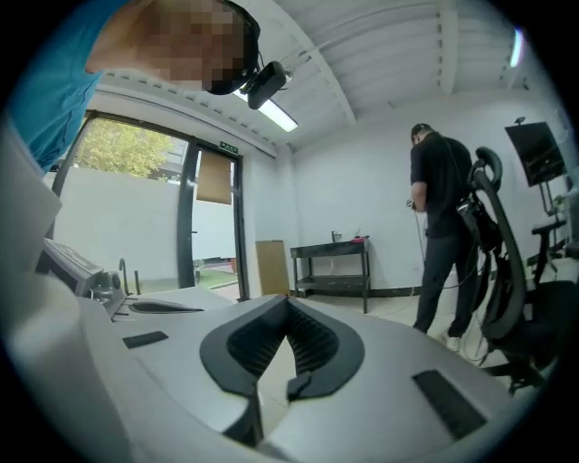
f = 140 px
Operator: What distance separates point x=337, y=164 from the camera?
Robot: About 201.8 cm
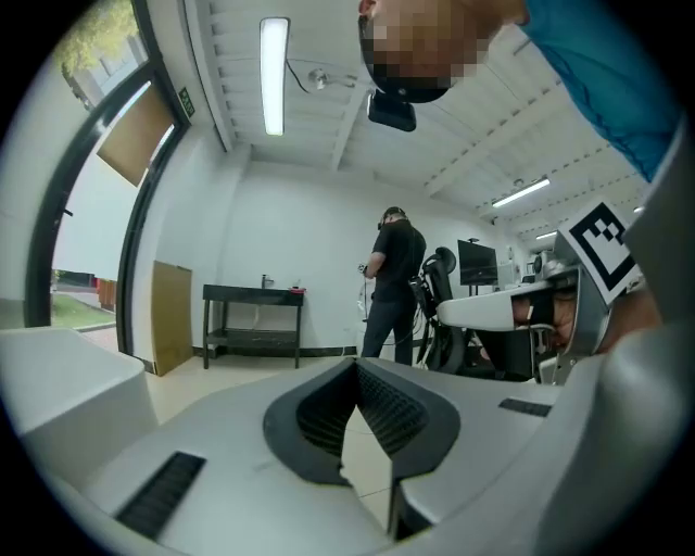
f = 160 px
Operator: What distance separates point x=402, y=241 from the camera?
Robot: About 107.7 cm
